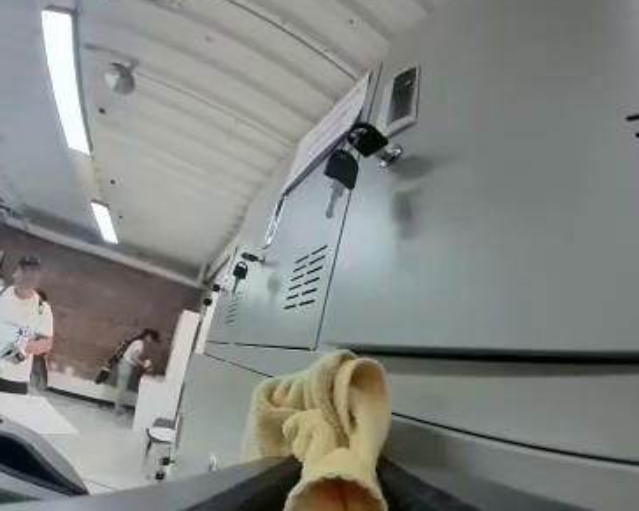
Depth of the yellow cloth from the viewer? Roughly is fine. (Use 'none' if it's out of view.) 7 centimetres
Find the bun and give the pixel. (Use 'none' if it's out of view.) none
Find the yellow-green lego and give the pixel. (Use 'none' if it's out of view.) none
